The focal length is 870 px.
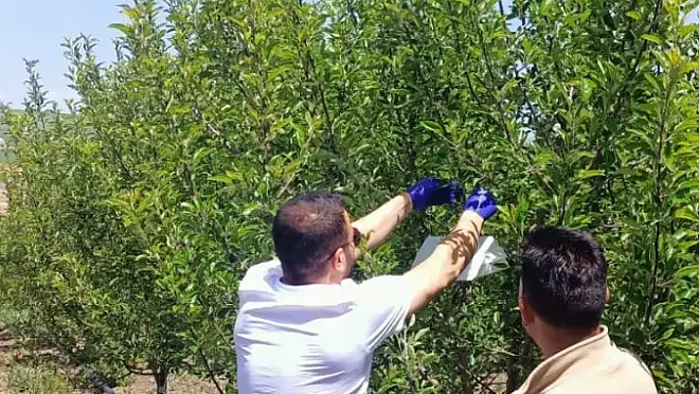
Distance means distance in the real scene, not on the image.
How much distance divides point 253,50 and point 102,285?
5.36 meters

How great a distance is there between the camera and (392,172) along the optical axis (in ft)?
12.9

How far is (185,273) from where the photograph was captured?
4.60 metres

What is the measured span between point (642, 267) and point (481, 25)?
3.57 feet

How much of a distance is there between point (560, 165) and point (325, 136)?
1.15 m

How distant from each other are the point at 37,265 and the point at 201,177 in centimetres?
571

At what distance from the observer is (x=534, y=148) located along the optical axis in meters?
3.28

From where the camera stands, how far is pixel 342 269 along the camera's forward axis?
2772 millimetres

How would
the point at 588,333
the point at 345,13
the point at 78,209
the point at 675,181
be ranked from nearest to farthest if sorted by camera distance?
the point at 588,333 → the point at 675,181 → the point at 345,13 → the point at 78,209

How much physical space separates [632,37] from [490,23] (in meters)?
0.52

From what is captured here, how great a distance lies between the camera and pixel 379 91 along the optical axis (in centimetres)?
395

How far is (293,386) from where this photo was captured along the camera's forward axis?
8.70 ft

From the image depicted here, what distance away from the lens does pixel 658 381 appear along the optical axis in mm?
3052

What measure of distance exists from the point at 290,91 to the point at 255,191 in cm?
59

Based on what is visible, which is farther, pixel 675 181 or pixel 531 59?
pixel 531 59

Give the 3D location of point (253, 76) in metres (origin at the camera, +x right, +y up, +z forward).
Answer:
(-0.37, 0.47, 3.53)

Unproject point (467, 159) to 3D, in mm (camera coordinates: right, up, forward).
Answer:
(454, 145, 3334)

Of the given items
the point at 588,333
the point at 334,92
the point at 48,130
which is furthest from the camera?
the point at 48,130

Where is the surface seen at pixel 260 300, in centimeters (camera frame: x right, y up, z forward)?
(-28, -33, 281)

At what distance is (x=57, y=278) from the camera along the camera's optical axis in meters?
8.59

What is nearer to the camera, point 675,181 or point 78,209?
point 675,181

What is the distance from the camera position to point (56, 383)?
12320 mm

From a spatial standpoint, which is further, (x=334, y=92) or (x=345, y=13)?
(x=345, y=13)
